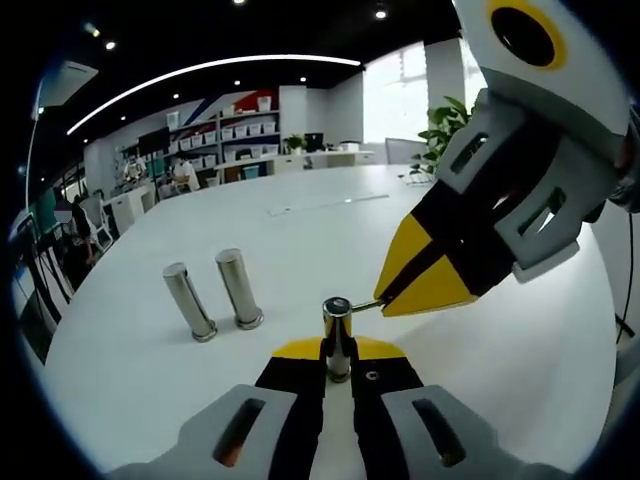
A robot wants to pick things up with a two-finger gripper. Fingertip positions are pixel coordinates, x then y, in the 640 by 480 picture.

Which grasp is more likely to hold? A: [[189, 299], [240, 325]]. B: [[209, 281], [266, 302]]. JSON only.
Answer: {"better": "B", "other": "misses"}

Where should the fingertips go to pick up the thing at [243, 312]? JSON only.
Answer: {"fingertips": [[219, 274], [264, 303]]}

